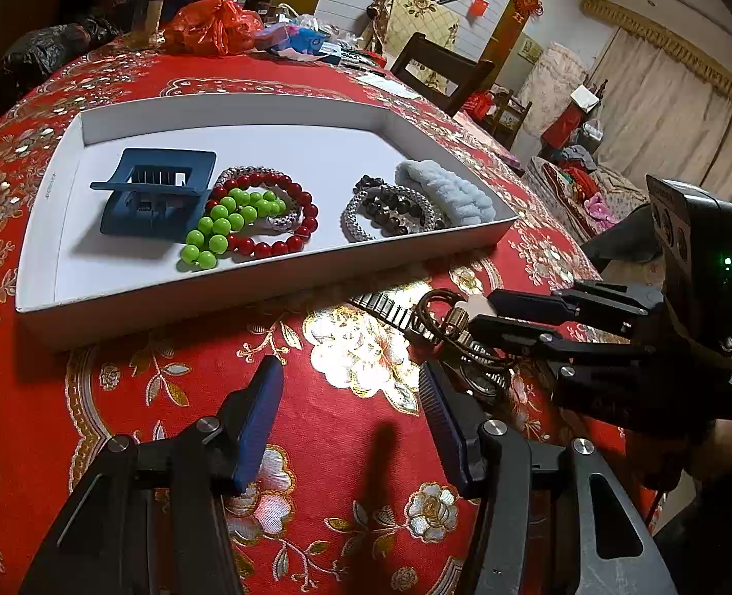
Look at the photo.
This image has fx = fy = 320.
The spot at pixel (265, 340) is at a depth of 13.6cm.
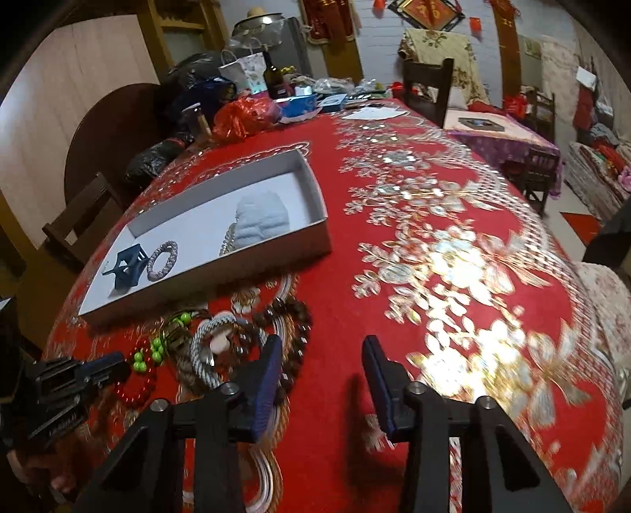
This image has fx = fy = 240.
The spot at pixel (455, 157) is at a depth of 29.1cm.
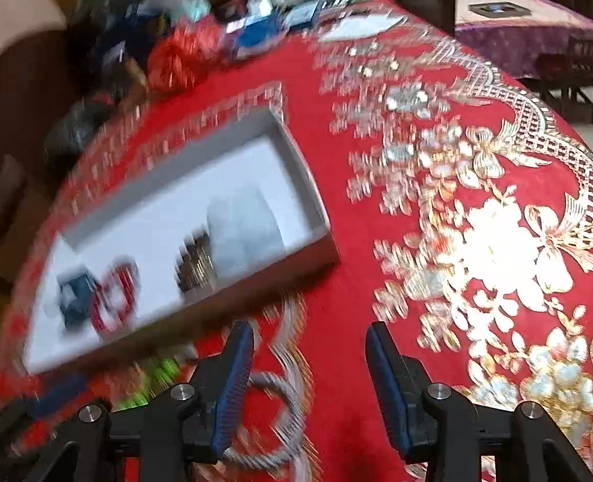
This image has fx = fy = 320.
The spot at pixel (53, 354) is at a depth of 26.8cm.
